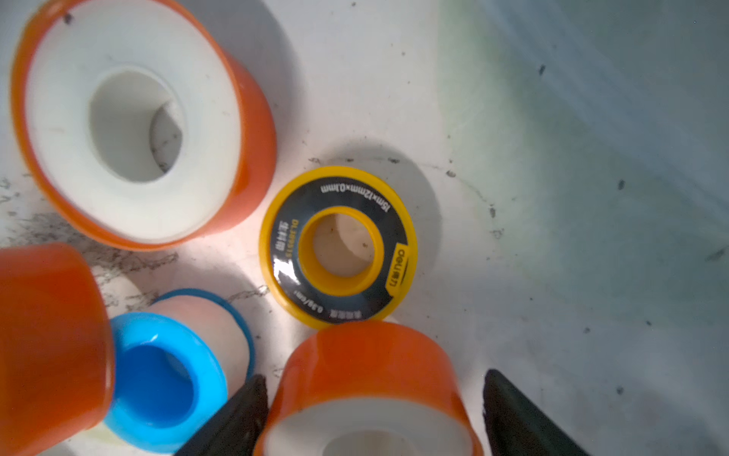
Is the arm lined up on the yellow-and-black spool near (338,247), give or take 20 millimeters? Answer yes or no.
No.

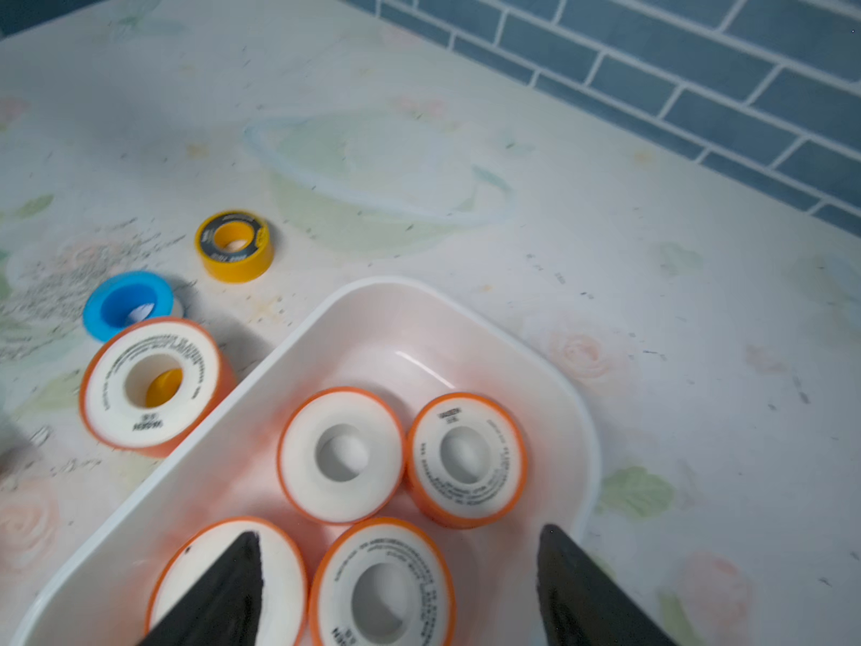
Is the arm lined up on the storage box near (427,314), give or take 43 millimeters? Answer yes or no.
Yes.

